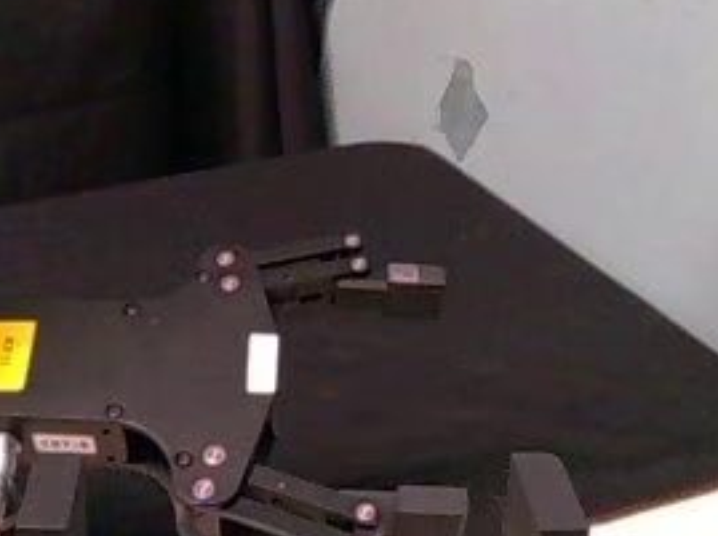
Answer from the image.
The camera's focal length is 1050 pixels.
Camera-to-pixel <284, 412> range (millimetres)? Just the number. 496
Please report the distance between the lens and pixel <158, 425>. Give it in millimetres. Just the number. 269
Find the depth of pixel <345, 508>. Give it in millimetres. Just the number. 275
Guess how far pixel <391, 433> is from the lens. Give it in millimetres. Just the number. 483
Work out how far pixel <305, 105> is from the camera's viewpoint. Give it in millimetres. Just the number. 989
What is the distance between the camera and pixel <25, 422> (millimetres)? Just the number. 268
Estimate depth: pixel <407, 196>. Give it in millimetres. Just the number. 673
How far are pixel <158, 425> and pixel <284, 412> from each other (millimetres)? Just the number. 229
